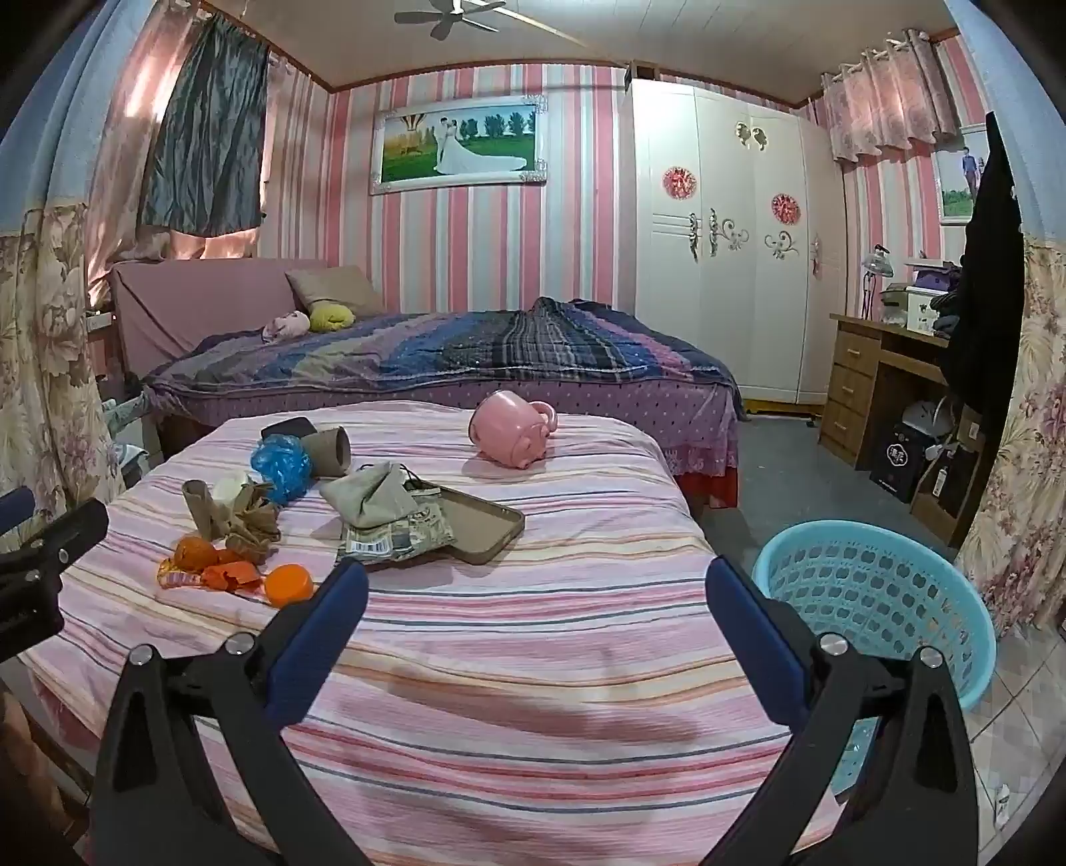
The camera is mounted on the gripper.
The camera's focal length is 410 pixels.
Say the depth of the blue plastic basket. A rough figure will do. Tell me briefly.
Looking through the camera, the blue plastic basket is about 30 cm away.
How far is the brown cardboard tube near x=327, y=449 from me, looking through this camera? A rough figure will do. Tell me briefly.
Looking through the camera, the brown cardboard tube near x=327, y=449 is about 42 cm away.
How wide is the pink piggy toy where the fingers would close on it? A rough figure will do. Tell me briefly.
Width-wise, the pink piggy toy comes in at 9 cm.
